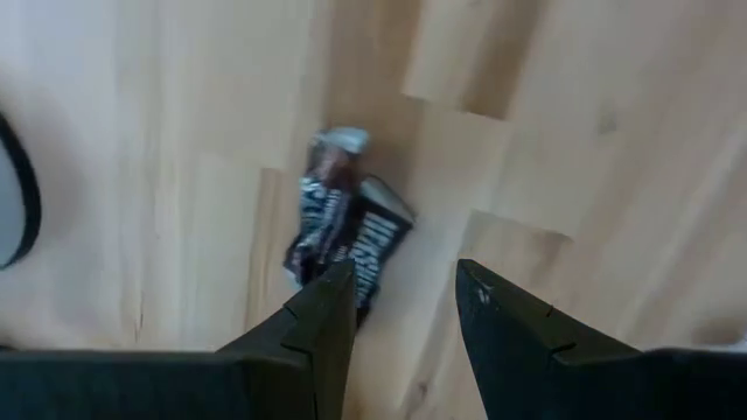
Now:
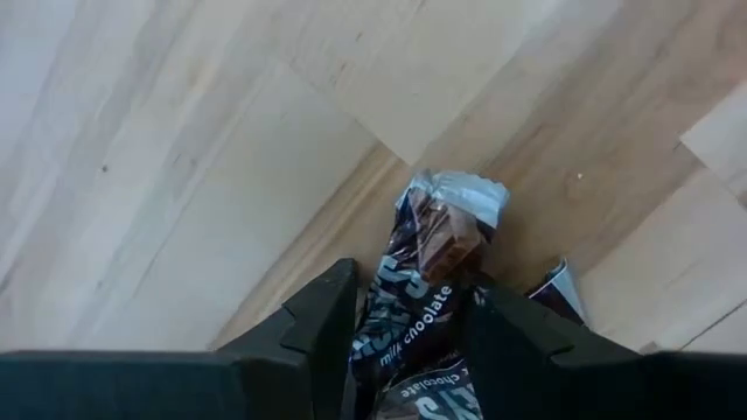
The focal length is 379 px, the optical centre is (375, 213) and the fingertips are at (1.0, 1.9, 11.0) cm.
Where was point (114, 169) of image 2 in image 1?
[162, 236]
